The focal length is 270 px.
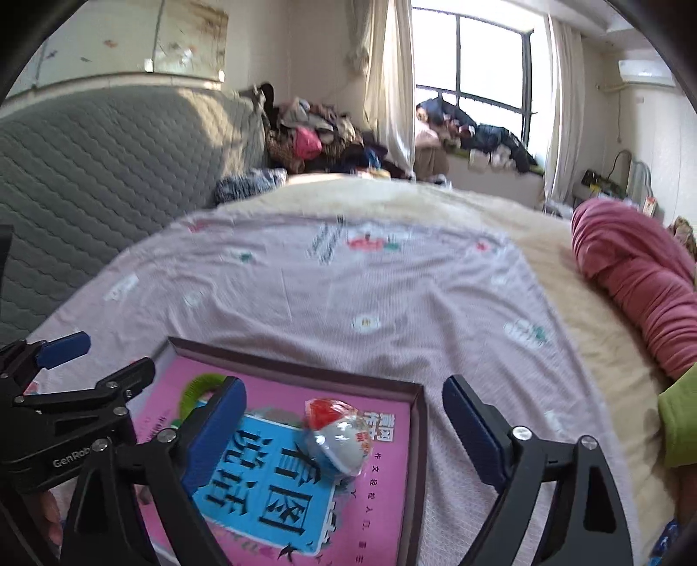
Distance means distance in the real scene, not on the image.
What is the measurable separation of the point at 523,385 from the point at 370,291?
0.251 m

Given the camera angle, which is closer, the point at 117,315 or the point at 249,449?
the point at 249,449

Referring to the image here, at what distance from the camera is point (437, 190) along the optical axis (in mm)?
1125

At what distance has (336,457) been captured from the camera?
17.3 centimetres

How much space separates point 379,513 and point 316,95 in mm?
2596

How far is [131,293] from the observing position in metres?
0.389

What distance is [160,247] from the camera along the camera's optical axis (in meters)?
0.531

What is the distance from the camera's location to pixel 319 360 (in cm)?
28.8

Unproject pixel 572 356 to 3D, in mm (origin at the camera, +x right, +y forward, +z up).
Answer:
(326, 278, -75)

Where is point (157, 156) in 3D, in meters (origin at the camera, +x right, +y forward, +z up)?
(-0.643, 0.637, 0.505)

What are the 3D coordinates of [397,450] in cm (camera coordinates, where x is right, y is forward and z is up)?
(4.5, 21.0, -13.0)

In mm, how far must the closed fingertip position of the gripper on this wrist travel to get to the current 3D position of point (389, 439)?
130

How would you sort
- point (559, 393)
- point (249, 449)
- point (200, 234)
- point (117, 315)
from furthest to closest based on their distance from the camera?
point (200, 234) > point (117, 315) > point (559, 393) > point (249, 449)

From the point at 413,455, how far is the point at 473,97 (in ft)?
11.155

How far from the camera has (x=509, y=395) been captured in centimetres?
24.7

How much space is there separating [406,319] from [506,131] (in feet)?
9.027

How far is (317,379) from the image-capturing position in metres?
0.259

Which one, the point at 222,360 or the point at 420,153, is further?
the point at 420,153

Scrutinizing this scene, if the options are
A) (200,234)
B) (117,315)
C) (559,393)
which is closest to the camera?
(559,393)

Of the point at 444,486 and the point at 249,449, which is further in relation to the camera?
the point at 249,449

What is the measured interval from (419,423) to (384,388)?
5.0 cm

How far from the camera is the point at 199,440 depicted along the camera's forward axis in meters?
0.070

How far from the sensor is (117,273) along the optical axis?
1.420 feet

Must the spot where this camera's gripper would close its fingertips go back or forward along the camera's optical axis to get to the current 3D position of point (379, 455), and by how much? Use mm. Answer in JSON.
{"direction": "forward", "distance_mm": 78}

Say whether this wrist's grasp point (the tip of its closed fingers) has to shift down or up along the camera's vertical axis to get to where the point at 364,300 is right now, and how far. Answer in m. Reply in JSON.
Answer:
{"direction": "up", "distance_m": 0.043}

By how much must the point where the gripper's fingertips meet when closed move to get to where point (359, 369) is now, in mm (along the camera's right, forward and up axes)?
(13, 153, -33)

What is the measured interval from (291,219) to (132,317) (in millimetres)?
451
